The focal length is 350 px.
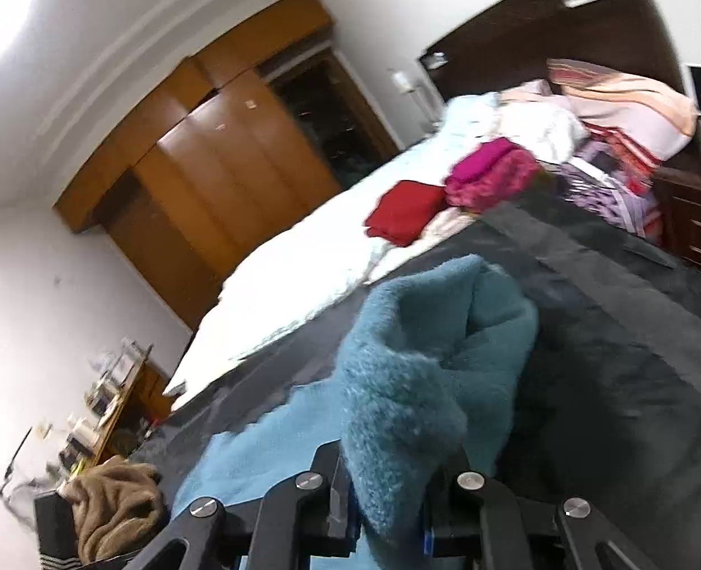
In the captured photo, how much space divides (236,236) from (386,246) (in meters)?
2.577

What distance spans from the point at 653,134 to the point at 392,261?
868 millimetres

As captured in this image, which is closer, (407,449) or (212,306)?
(407,449)

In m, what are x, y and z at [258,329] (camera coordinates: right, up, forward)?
(-0.316, -0.145, 1.146)

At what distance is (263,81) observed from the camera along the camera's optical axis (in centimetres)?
285.6

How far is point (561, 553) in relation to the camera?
47 mm

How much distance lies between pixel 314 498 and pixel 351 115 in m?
4.387

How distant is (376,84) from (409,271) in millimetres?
3361

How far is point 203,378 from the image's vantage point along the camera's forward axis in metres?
0.946

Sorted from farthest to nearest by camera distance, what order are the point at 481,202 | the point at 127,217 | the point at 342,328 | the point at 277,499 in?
the point at 127,217 → the point at 481,202 → the point at 342,328 → the point at 277,499

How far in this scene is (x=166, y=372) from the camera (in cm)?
288.9

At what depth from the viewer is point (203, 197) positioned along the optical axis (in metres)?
3.112

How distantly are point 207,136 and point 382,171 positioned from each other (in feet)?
6.740

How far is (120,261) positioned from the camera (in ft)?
11.594

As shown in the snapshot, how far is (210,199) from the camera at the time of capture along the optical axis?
3.131 meters

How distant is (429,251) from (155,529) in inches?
22.65

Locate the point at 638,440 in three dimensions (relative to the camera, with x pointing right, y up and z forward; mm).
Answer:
(173, -90, 138)

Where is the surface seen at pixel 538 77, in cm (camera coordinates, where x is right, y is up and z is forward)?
(78.1, 94.9, 115.9)

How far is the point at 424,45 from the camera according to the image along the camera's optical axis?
6.180 feet

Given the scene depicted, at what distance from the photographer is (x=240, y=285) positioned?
1.741 m

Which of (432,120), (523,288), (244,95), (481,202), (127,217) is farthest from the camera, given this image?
(127,217)

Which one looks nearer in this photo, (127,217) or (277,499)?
(277,499)
